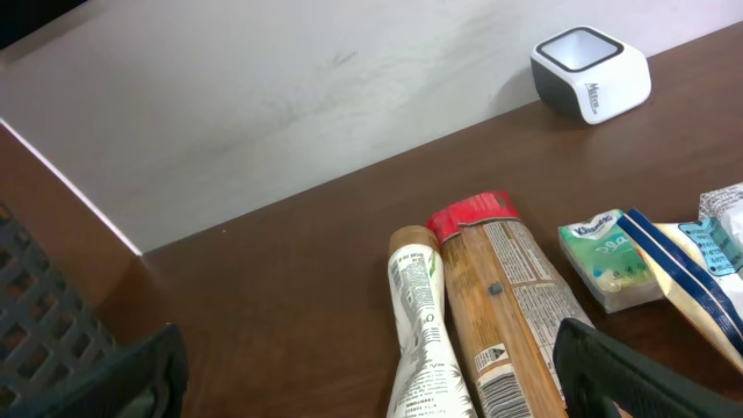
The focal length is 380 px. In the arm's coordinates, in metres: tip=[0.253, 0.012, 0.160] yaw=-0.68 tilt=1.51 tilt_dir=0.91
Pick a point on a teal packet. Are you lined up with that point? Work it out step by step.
Teal packet: pixel (607, 261)
Going straight down, the gripper lands: below the picture
Gap right in the picture ≈ 0.120 m
Gap up in the picture ≈ 0.142 m
Picture right, in the arm's axes = (cos(yaw), sin(yaw)) = (cos(-0.68), sin(-0.68)) = (0.778, -0.629)
Picture up, in the arm's axes = (-sin(yaw), cos(yaw)) = (0.629, 0.778)
Move = gap right · picture right + gap up · picture up = 0.120 · (0.778, -0.629) + 0.142 · (0.629, 0.778) = (0.183, 0.035) m
Target = tip + move = (0.253, 0.012) + (0.183, 0.035) = (0.436, 0.047) m
Length of the move = √(0.183² + 0.035²) = 0.186 m
Lined up (within 0.02 m)? 0.186 ≥ 0.02, so no
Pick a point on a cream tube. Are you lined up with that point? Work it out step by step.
Cream tube: pixel (430, 389)
Going straight down, the gripper lands: below the picture
Gap right in the picture ≈ -0.016 m
Gap up in the picture ≈ 0.072 m
Picture right, in the arm's axes = (cos(yaw), sin(yaw)) = (cos(-0.68), sin(-0.68)) = (0.778, -0.629)
Picture up, in the arm's axes = (-sin(yaw), cos(yaw)) = (0.629, 0.778)
Move = gap right · picture right + gap up · picture up = -0.016 · (0.778, -0.629) + 0.072 · (0.629, 0.778) = (0.033, 0.066) m
Target = tip + move = (0.253, 0.012) + (0.033, 0.066) = (0.286, 0.078) m
Length of the move = √(0.033² + 0.066²) = 0.074 m
Lined up (within 0.02 m)? 0.074 ≥ 0.02, so no
